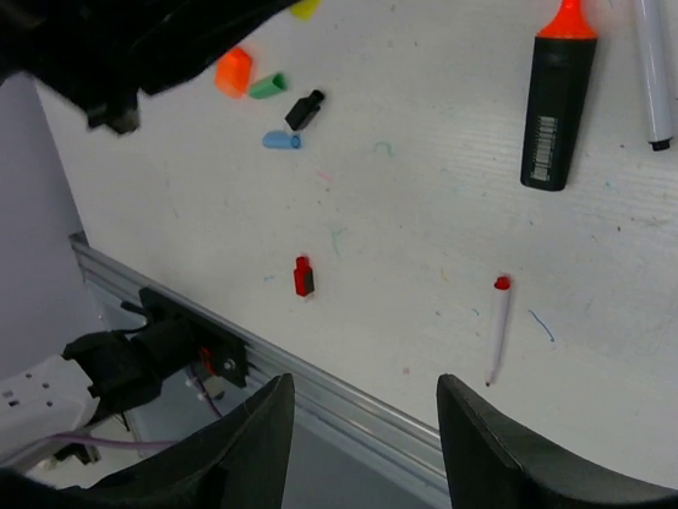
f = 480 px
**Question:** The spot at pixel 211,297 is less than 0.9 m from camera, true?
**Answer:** Yes

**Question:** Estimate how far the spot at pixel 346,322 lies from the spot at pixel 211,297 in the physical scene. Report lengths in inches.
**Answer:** Roughly 8.2 in.

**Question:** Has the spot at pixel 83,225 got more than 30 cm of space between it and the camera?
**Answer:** Yes

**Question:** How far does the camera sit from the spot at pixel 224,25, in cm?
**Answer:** Maybe 18.3 cm.

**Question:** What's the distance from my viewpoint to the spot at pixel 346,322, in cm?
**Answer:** 41.3 cm or so.

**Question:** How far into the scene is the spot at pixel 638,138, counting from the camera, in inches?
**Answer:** Roughly 8.6 in from the viewpoint.

